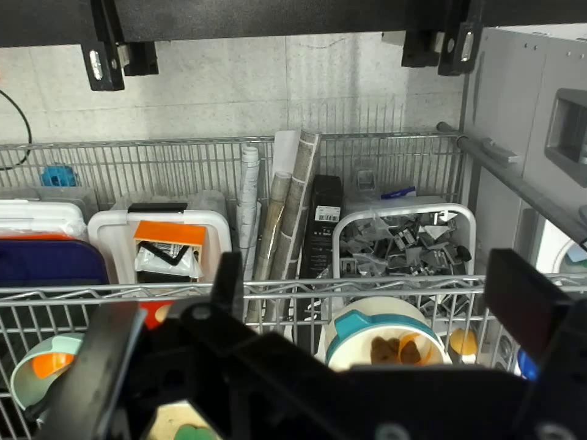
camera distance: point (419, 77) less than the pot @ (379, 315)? No.
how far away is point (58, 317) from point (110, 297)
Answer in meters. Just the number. 0.089
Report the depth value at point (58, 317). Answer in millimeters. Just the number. 529
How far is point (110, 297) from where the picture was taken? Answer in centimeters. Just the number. 49.5
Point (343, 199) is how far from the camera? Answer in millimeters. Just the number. 985
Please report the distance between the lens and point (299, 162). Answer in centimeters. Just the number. 99.9
